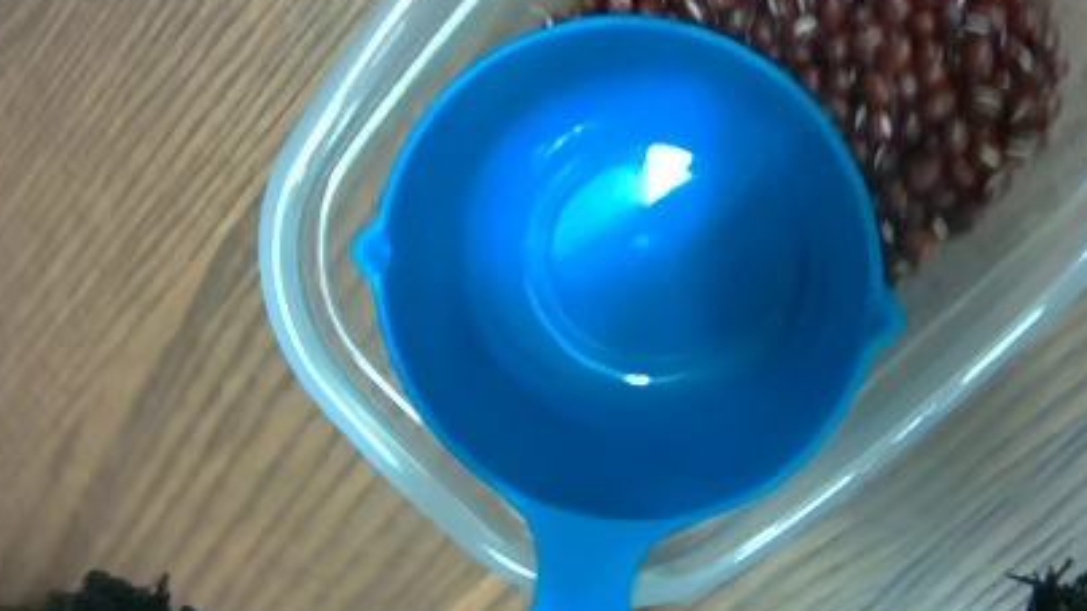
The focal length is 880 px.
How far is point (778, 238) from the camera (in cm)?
16.5
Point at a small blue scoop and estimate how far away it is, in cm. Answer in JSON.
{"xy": [620, 246], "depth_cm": 18.1}
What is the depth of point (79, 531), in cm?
26.9
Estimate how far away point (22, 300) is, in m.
0.26
